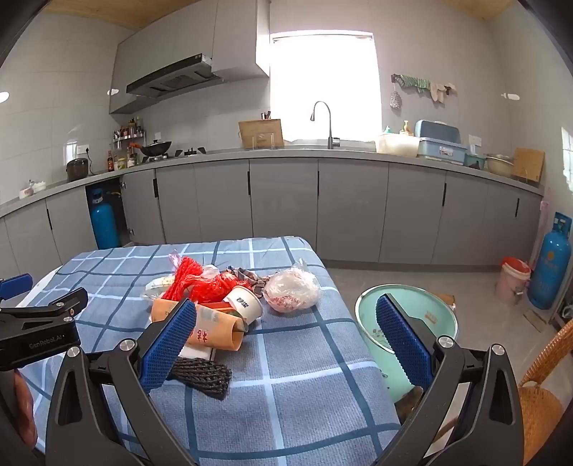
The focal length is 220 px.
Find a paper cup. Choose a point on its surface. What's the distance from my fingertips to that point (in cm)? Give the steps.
Where the fingertips would meet: at (285, 296), depth ≈ 12.9 cm
Paper cup: at (241, 298), depth ≈ 33.3 cm
Ahead = object depth - fingertip depth = 33.3 - 12.9 = 20.4 cm
Right of the fingertips ≈ -6.6 cm
Down from the fingertips ≈ 6.2 cm
Total distance = √(ahead² + right² + down²) = √(20.4² + (-6.6)² + 6.2²) = 22.3 cm
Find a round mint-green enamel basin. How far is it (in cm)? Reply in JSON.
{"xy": [418, 303], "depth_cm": 42.0}
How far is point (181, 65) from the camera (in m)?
1.205
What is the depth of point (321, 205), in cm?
132.6
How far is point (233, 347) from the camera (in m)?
0.235
